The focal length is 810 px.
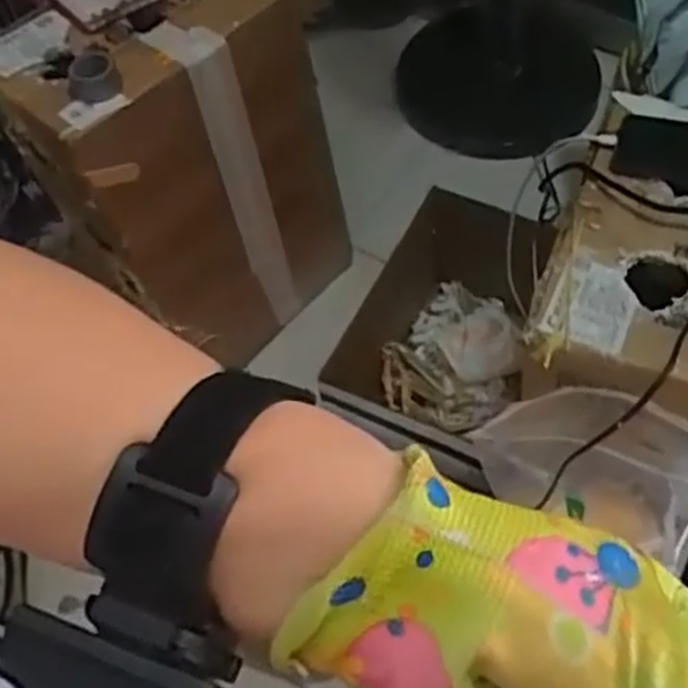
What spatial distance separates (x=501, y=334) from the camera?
127.6 cm

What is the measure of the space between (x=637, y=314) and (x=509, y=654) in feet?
1.715

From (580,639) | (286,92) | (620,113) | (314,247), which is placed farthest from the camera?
(314,247)

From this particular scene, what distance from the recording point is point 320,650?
0.756ft

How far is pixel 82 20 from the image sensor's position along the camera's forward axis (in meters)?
0.948

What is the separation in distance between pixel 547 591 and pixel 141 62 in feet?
2.746

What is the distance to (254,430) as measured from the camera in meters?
0.235

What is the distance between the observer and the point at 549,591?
8.10 inches

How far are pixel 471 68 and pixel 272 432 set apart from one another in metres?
1.742

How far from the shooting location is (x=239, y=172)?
1.106 m

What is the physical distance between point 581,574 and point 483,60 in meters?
1.744

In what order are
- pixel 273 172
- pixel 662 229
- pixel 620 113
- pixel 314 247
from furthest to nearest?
pixel 314 247, pixel 273 172, pixel 620 113, pixel 662 229

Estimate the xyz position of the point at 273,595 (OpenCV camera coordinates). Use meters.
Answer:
(-0.017, 0.064, 0.230)

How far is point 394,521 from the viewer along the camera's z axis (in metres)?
0.216

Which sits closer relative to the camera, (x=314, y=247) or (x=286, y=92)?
(x=286, y=92)

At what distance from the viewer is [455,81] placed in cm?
186.3

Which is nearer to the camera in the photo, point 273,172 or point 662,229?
point 662,229

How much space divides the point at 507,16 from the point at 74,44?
1043mm

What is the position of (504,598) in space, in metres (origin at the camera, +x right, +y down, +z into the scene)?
(0.040, 0.061, 0.207)

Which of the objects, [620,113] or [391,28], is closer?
[620,113]

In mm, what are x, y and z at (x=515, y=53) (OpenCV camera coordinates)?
(384, -653, 1725)

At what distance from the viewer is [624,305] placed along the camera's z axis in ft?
2.239

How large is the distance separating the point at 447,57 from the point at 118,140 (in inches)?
44.07
